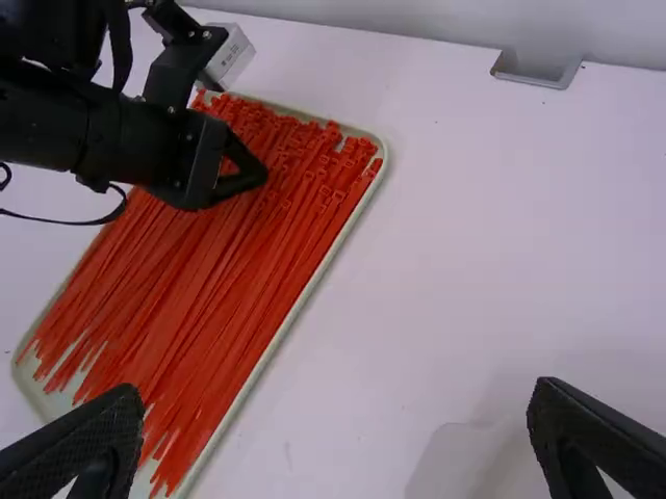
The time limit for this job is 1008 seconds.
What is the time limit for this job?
1008 seconds.

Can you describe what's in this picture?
A shallow pale tray full of long red cable ties lies at an angle on the left. A black robotic hand or gripper with a cable reaches over the tray from the upper left, and a small grey metal piece is near the top right. Two dark gripper fingers show at the bottom corners.

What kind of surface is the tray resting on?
A plain, smooth white surface.

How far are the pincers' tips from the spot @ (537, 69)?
approx. 14.2 inches

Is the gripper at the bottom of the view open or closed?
The gripper is open, with its two dark fingers wide apart.

